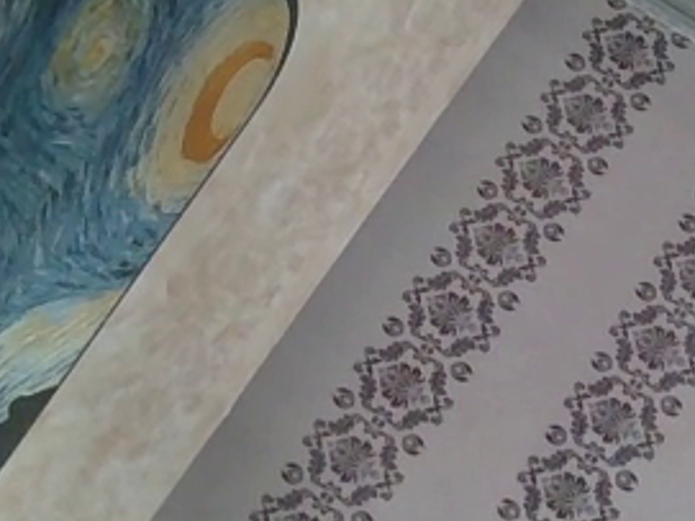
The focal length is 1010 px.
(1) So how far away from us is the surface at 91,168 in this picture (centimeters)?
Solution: 11.9
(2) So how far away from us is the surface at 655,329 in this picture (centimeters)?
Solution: 68.9
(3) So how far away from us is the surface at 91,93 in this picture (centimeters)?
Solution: 10.9
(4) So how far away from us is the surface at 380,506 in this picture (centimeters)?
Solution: 66.6
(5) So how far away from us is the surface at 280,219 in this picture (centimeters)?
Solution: 47.6
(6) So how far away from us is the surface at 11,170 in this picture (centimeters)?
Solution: 10.5
